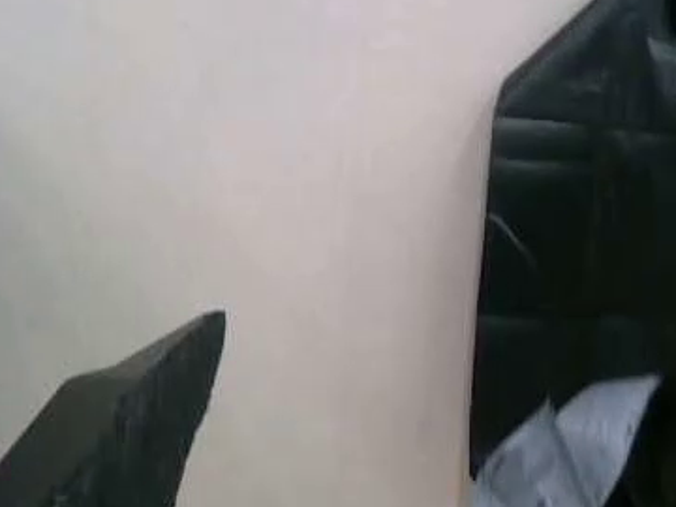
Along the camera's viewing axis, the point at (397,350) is 53.4 cm out.
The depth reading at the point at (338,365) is 54.1 cm.
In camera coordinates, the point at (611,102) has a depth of 45.5 cm.
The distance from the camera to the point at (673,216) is 46.9 cm.
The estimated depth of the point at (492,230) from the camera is 47.7 cm.
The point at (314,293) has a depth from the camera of 52.7 cm.
